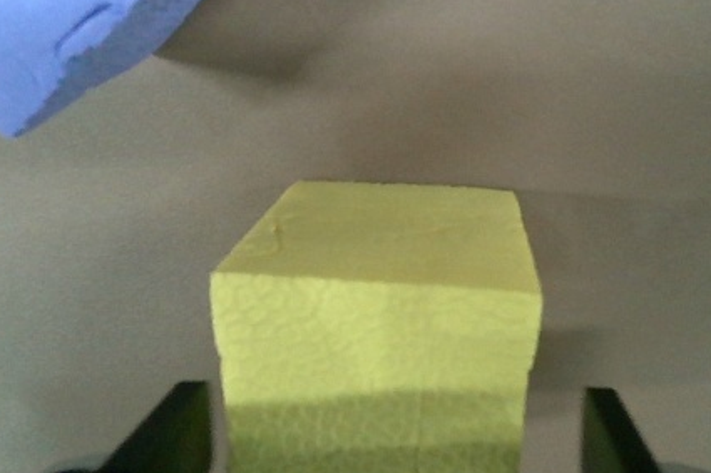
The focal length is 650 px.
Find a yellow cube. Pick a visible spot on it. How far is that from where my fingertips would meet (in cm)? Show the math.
Where the fingertips would meet: at (397, 422), depth ≈ 16.4 cm
Yellow cube: at (378, 368), depth ≈ 11.5 cm
Forward = object depth − fingertip depth = 11.5 − 16.4 = -4.9 cm
Right of the fingertips ≈ 0.0 cm
Down from the fingertips ≈ -2.8 cm
Distance = √(forward² + right² + down²) = √((-4.9)² + 0.0² + (-2.8)²) = 5.6 cm
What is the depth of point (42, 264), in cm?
18.3
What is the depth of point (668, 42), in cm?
15.3
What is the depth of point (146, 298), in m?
0.19
